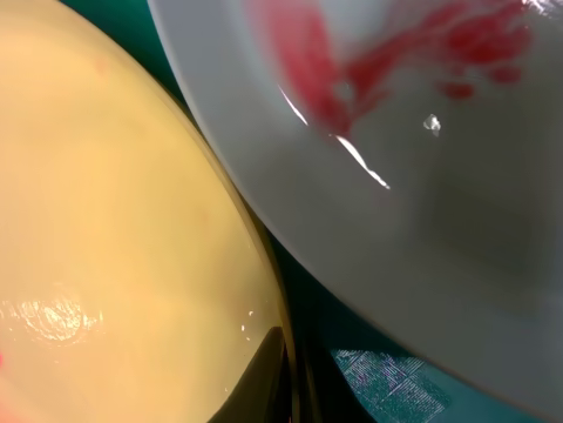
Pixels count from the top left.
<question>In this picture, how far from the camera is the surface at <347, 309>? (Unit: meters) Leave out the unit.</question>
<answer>0.100</answer>
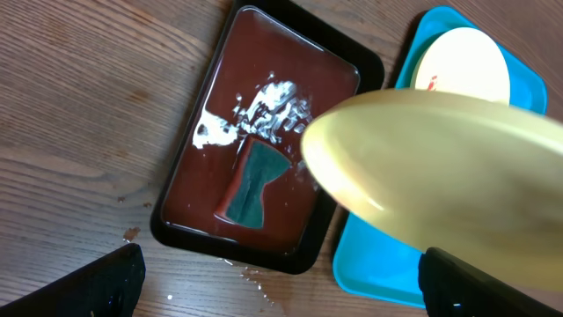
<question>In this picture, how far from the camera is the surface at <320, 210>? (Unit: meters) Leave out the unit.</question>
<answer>0.358</answer>
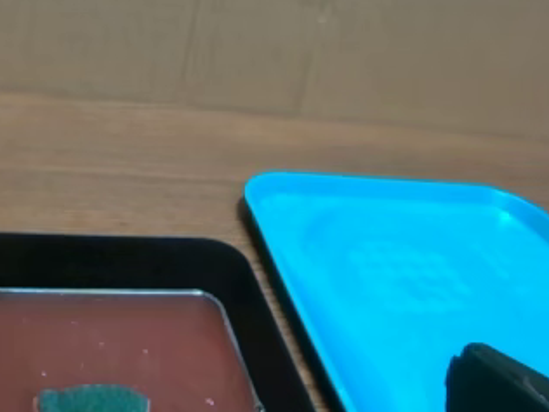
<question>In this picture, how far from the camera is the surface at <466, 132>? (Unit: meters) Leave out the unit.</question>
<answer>0.776</answer>
